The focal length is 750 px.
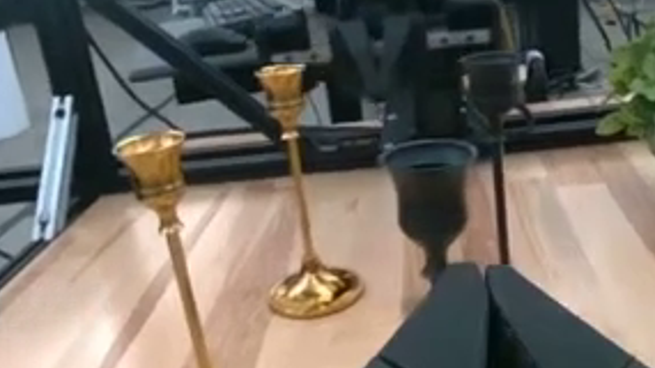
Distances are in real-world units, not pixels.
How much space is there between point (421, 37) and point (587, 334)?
19.31 inches

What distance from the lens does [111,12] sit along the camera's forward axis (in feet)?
2.452

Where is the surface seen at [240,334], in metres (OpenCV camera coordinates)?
(-0.055, 0.097, 0.498)

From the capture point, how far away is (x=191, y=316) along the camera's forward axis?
0.387m

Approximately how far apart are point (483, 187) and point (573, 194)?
0.275 ft

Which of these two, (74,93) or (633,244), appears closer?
(633,244)

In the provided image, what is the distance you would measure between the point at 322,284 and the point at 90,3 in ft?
1.306

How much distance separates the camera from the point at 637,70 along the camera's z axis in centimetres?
57.8

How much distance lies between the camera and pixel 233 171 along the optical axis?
2.617 feet

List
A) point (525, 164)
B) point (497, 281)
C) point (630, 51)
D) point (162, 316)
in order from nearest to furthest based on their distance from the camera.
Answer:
1. point (497, 281)
2. point (162, 316)
3. point (630, 51)
4. point (525, 164)

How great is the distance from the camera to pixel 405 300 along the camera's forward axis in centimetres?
50.5

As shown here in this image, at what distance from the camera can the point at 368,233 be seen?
0.621 metres

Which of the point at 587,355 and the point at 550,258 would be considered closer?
the point at 587,355

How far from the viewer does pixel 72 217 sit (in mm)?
770

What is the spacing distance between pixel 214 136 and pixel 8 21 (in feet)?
0.820

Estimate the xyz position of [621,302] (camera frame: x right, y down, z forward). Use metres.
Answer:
(0.185, 0.075, 0.456)

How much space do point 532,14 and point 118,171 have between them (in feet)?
2.478

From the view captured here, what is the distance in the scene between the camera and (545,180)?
66.7cm

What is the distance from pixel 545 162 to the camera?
714 mm

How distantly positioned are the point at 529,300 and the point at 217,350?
0.417 meters

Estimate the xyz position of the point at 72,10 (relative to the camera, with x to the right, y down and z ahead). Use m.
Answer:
(-0.244, -0.168, 0.754)

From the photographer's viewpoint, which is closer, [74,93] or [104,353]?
[104,353]

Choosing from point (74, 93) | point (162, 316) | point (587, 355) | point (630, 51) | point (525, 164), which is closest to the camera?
point (587, 355)
